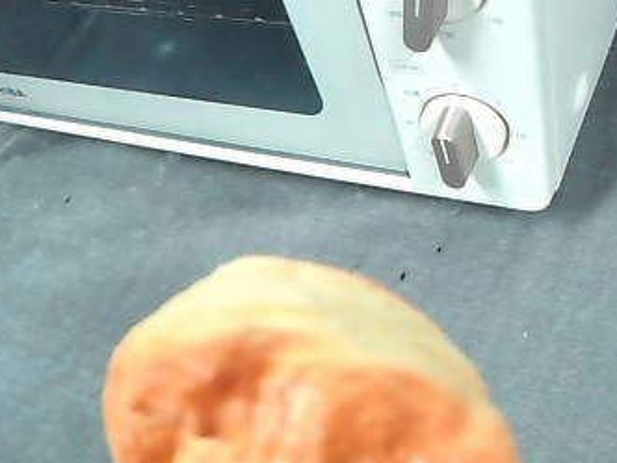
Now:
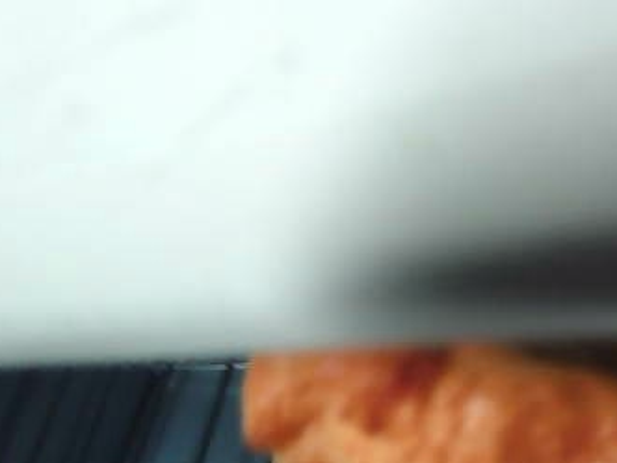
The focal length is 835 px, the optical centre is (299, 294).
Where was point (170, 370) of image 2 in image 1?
[93, 7]
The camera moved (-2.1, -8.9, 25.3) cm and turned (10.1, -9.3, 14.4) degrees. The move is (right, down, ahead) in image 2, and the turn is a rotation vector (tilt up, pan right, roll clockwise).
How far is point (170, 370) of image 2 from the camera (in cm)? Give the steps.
Same point in image 1: (93, 7)
Lens distortion: small
Without the rotation = (93, 7) rotated by (-10.1, 9.3, -14.4) degrees = (194, 208)
Parallax in y = 208 - 370 = -162 px
Pixels from centre = 208 - 294 = -86 px
Depth = (focal length * move down - pixels from centre * move ahead) / parallax = (835 * (-8.9) - (-86) * 25.3) / (-162) = (-7431.5 - (-2175.8)) / (-162) = -5255.7 / (-162) = 32.4 cm
